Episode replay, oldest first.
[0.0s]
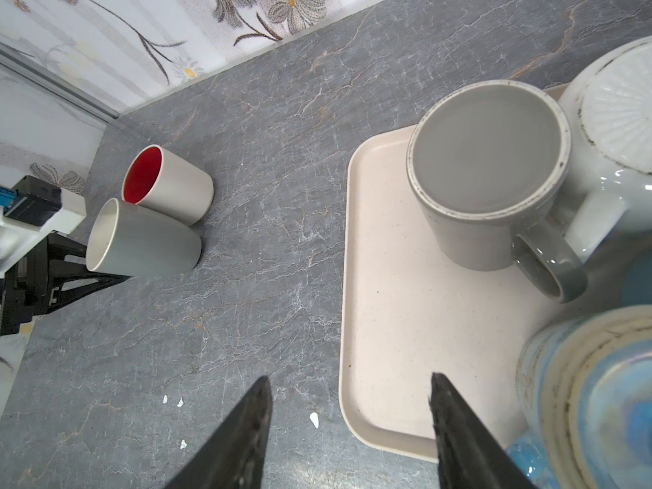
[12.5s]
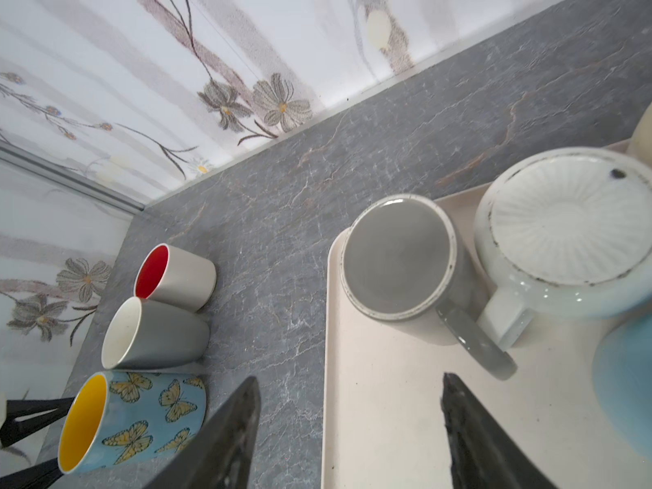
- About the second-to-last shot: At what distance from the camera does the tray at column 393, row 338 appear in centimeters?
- 24.2 cm, roughly.
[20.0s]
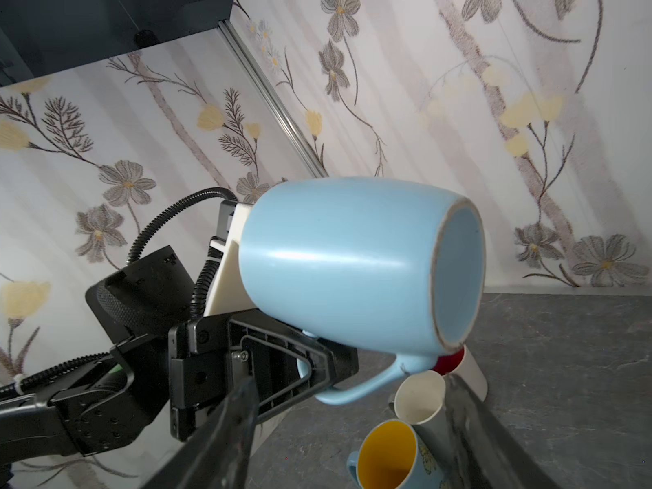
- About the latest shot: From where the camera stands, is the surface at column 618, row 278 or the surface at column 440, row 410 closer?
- The surface at column 440, row 410.
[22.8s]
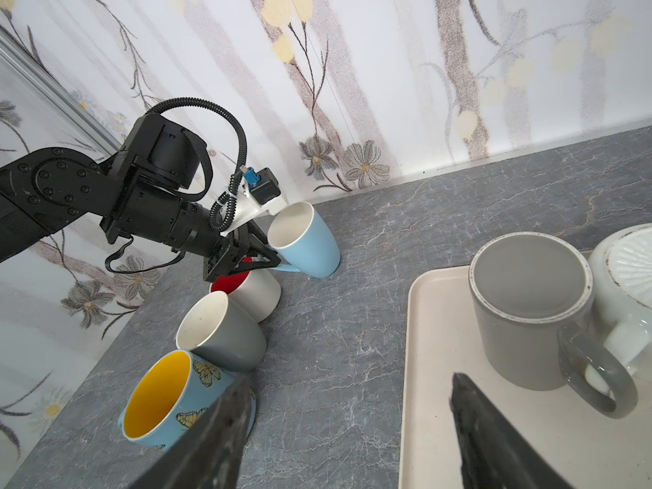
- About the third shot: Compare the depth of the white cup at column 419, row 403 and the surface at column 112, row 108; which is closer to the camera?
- Pretty sure it's the white cup at column 419, row 403.
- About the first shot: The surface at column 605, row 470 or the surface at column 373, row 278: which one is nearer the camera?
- It's the surface at column 605, row 470.
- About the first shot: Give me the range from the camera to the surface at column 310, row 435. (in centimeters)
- I'd estimate 26.4 cm.
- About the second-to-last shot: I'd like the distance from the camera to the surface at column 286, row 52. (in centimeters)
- The depth is 73.7 cm.
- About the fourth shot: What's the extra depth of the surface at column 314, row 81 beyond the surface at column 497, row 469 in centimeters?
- I'd say 42.7 cm.
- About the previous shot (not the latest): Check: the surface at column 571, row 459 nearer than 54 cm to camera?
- yes
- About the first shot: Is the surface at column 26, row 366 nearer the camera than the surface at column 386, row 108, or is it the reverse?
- I'd say the surface at column 386, row 108.
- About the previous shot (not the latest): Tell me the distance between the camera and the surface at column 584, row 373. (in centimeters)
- Roughly 36.2 cm.
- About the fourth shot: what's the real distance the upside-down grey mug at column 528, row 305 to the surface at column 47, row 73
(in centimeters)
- My estimate is 96.2 cm.
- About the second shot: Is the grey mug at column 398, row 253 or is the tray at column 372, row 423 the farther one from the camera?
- That's the tray.
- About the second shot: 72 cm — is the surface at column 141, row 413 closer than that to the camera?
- yes
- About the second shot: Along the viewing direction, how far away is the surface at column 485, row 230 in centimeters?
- It's 16.0 cm away.
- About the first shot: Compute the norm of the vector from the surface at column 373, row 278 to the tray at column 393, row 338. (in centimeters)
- That's roughly 5.4 cm.
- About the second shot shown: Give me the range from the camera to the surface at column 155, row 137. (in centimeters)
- 61.2 cm.
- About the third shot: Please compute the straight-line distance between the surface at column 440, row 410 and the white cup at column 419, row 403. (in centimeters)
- 6.4 cm or so.
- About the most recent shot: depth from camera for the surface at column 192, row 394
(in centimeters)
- 30.0 cm or so.
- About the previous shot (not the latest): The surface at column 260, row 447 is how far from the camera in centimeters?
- Somewhere near 72.1 cm.
